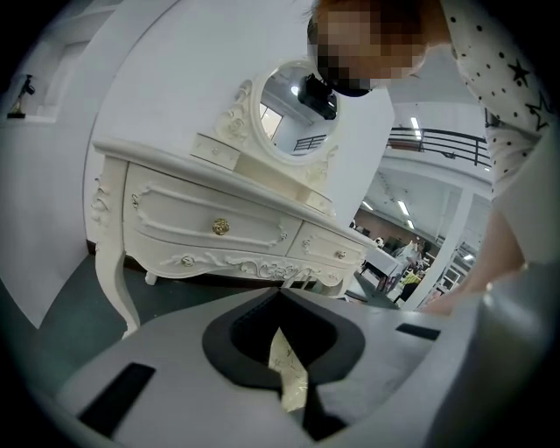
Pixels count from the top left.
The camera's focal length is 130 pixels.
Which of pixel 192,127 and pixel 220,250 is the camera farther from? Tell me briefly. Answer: In this photo, of pixel 192,127 and pixel 220,250, the more distant one is pixel 192,127.
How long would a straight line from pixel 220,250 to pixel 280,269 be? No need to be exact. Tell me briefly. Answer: Pixel 220,250 and pixel 280,269 sit about 0.18 m from each other.
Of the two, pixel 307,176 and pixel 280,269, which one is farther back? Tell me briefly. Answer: Of pixel 307,176 and pixel 280,269, the more remote from the camera is pixel 307,176.
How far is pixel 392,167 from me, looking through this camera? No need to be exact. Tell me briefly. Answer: The z-distance from the camera to pixel 392,167 is 2.28 m.
